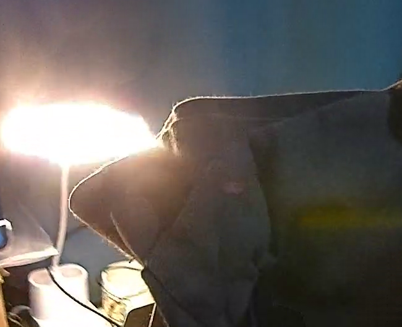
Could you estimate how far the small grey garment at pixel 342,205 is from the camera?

Looks like 11cm.

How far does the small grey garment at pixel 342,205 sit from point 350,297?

approx 3cm

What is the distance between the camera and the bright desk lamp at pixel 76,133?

Somewhere near 38cm.

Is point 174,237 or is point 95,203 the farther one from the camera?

Point 95,203 is more distant.

